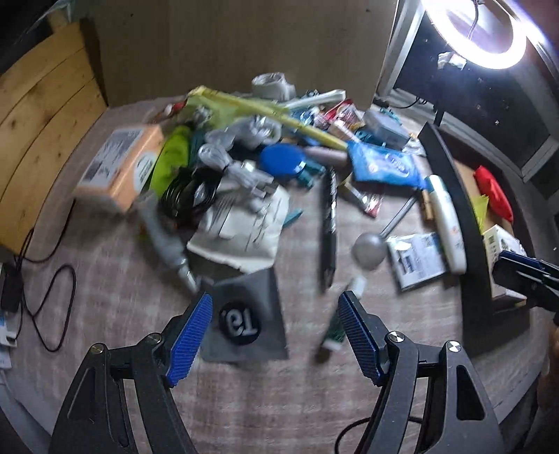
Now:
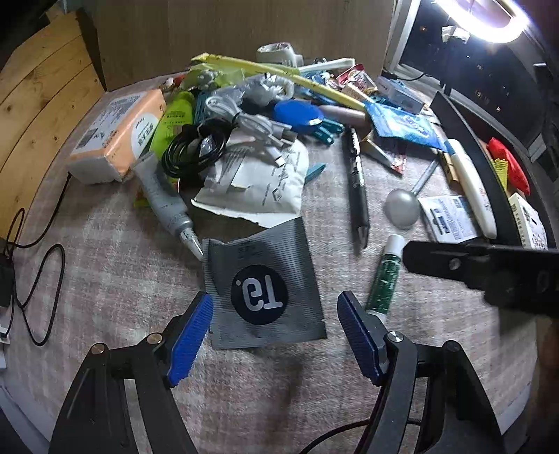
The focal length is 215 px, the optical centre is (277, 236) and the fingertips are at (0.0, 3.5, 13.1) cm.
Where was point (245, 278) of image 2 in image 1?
[230, 309]
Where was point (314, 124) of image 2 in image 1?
[295, 173]
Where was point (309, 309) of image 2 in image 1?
[276, 337]
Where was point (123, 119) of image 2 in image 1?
[126, 158]
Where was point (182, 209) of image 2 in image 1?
[179, 249]
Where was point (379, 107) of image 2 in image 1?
[362, 147]
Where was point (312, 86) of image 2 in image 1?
[299, 128]
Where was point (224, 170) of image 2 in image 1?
[214, 219]
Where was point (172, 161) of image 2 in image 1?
[170, 205]
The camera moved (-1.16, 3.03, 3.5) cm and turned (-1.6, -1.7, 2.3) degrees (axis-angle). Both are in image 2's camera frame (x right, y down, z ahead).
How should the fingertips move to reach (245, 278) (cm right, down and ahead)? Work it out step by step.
Same point in image 1: (230, 309)
Lens distortion: too large to triangulate
Depth: about 13.0 cm
Right of the camera = (x - centre x) * depth / focal length = (245 - 277) * 13.0 / 215 = -1.9 cm
Down from the camera = (y - centre y) * depth / focal length = (278 - 236) * 13.0 / 215 = 2.5 cm
Offset = (right, down, depth) - fingertips = (-1.9, 2.5, 13.0) - (0.0, 3.5, 13.1) = (-1.9, -1.0, -0.1) cm
Between the fingers? yes
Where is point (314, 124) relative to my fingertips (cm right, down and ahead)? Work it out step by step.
Same point in image 1: (295, 173)
Lens distortion: too large to triangulate
Depth: about 17.7 cm
Right of the camera: about 3.5 cm
Down from the camera: about -10.4 cm
Offset = (right, down, depth) - fingertips = (3.5, -10.4, 17.7) - (0.0, 3.5, 13.1) = (3.5, -13.9, 4.6) cm
Between the fingers? no
